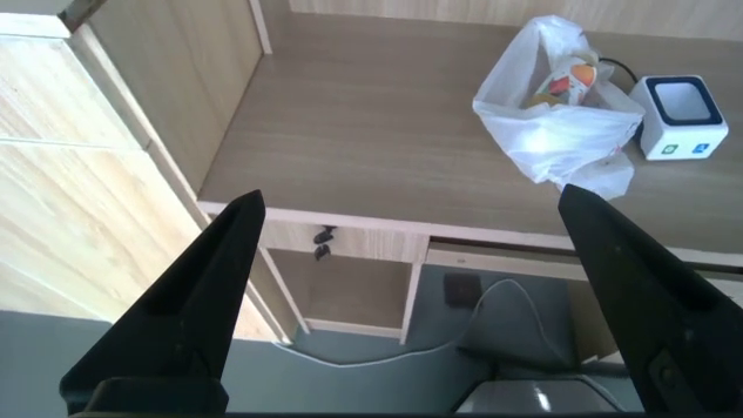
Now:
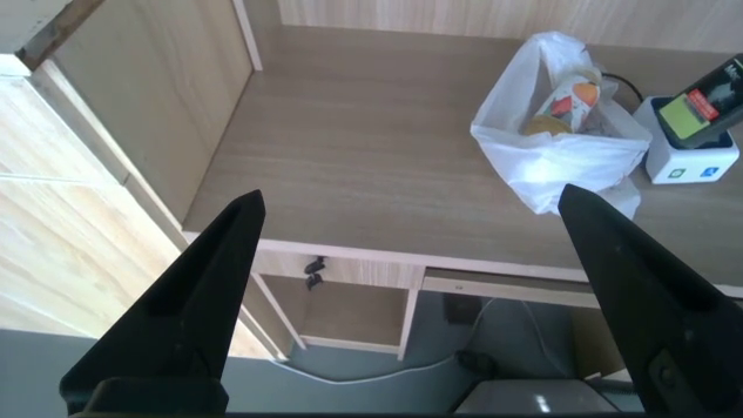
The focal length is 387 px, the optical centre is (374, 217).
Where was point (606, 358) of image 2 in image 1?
[603, 341]
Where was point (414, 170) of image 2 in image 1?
[419, 147]
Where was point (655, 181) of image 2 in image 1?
[649, 157]
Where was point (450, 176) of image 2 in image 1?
[452, 152]
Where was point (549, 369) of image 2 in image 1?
[548, 353]
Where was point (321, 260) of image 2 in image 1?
[329, 230]
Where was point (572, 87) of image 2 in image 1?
[569, 68]
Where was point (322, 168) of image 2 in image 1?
[330, 144]
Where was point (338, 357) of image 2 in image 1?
[341, 341]
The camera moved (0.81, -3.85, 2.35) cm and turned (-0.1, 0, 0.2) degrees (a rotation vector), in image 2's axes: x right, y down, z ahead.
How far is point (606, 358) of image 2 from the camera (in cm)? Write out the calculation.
Same point in image 1: (603, 341)
Lens distortion: small
Without the rotation = (603, 341) rotated by (0.1, 0, -0.2) degrees = (603, 339)
Shift in y = 339 − 358 = -19 px
Pixels from centre = 339 − 217 = 122 px
Depth = (focal length × move down − pixels from centre × move ahead) ÷ shift = (387 × (-3.85) − 122 × 2.35) ÷ (-19) = (-1489.95 − 286.7) ÷ (-19) = -1776.65 ÷ (-19) = 93.5 cm
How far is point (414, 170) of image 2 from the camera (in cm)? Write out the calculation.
Same point in image 1: (419, 147)
Lens distortion: small
Without the rotation = (419, 147) rotated by (0.1, 0, -0.2) degrees = (419, 146)
Shift in y = 146 − 170 = -24 px
Pixels from centre = 146 − 217 = -71 px
Depth = (focal length × move down − pixels from centre × move ahead) ÷ shift = (387 × (-3.85) − (-71) × 2.35) ÷ (-24) = (-1489.95 − (-166.85)) ÷ (-24) = -1323.1 ÷ (-24) = 55.1 cm
